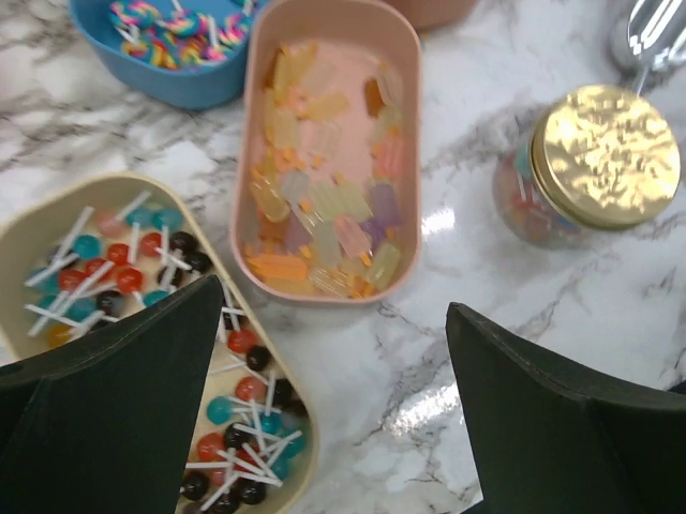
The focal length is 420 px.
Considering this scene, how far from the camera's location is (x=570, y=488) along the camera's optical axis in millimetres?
70

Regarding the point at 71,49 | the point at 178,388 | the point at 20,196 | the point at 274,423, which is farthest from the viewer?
the point at 71,49

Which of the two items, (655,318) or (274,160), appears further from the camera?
(655,318)

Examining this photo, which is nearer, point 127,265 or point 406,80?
point 127,265

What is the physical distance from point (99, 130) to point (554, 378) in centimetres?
28.8

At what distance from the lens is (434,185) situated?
0.28 m

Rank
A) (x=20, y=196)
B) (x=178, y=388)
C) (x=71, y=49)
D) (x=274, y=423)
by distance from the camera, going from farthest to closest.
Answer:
(x=71, y=49) → (x=20, y=196) → (x=274, y=423) → (x=178, y=388)

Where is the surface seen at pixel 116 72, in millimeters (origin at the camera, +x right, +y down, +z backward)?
(-137, -114, -248)

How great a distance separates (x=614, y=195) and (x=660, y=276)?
0.366ft

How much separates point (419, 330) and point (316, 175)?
0.384 feet

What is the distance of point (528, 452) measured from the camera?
0.274 ft

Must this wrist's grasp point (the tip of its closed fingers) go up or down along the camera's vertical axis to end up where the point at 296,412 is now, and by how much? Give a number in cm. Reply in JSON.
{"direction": "down", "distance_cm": 6.4}

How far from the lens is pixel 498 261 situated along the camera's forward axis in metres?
0.28

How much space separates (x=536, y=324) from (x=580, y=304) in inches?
1.41

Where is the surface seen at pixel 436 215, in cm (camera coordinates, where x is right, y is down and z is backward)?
(6.1, -3.1, -28.0)

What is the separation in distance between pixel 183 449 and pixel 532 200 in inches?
8.62

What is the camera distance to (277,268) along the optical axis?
238mm

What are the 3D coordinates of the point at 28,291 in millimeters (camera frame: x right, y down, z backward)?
(-162, 15, -211)

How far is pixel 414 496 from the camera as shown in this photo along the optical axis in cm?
23.9

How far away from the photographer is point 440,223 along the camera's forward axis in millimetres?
279

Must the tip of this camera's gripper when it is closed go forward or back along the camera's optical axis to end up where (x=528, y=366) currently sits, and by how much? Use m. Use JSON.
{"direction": "back", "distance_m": 0.062}

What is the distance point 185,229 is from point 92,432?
17.4 centimetres

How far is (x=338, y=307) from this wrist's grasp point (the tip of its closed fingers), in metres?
0.10

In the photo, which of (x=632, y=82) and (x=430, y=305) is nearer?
(x=430, y=305)

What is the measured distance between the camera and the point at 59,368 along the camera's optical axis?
0.269 ft

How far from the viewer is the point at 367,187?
10.65 inches

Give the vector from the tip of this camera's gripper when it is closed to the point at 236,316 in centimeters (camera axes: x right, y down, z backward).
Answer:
(-5.4, 1.1, -8.3)
